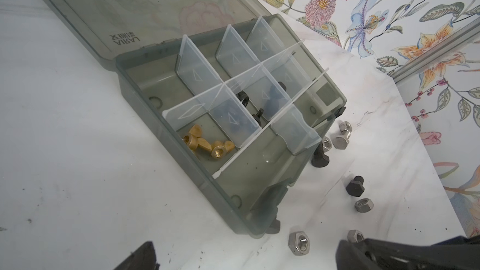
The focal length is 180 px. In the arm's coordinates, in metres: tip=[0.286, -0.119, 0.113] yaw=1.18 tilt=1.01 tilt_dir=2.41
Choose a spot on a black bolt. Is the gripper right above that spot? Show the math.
Black bolt: pixel (321, 159)
Spot straight below the gripper: (193, 250)
Gap right in the picture ≈ 0.182 m
Gap up in the picture ≈ 0.115 m
Picture right, in the arm's axes = (cos(yaw), sin(yaw)) = (cos(1.18), sin(1.18)) = (0.381, 0.925)
Picture up, in the arm's axes = (-sin(yaw), cos(yaw)) = (-0.925, 0.381)
Move = gap right * picture right + gap up * picture up = 0.182 * (0.381, 0.925) + 0.115 * (-0.925, 0.381) = (-0.037, 0.212) m
Target = tip + move = (0.286, -0.119) + (-0.037, 0.212) = (0.249, 0.093) m
Length of the move = sqrt((-0.037)^2 + 0.212^2) = 0.215 m
Lined up (within 0.02 m)? 0.215 >= 0.02, so no
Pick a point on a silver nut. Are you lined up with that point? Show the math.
Silver nut: pixel (297, 240)
Spot straight below the gripper: (193, 250)
Gap right in the picture ≈ 0.121 m
Gap up in the picture ≈ 0.008 m
Picture right, in the arm's axes = (cos(yaw), sin(yaw)) = (cos(1.18), sin(1.18)) = (0.381, 0.925)
Picture up, in the arm's axes = (-sin(yaw), cos(yaw)) = (-0.925, 0.381)
Move = gap right * picture right + gap up * picture up = 0.121 * (0.381, 0.925) + 0.008 * (-0.925, 0.381) = (0.039, 0.115) m
Target = tip + move = (0.286, -0.119) + (0.039, 0.115) = (0.325, -0.004) m
Length of the move = sqrt(0.039^2 + 0.115^2) = 0.121 m
Lined up (within 0.02 m)? 0.121 >= 0.02, so no
